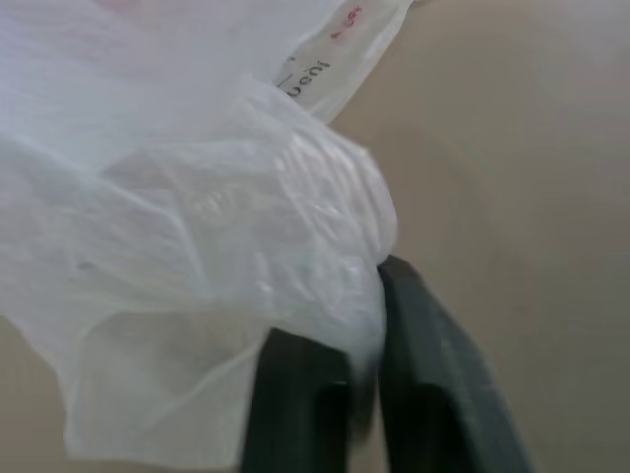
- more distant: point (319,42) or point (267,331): Point (319,42).
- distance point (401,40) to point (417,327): 22 cm.
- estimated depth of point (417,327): 6 cm.
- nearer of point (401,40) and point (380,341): Point (380,341).
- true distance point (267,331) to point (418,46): 21 cm.
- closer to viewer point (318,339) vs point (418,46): Point (318,339).
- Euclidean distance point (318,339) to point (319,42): 21 cm.
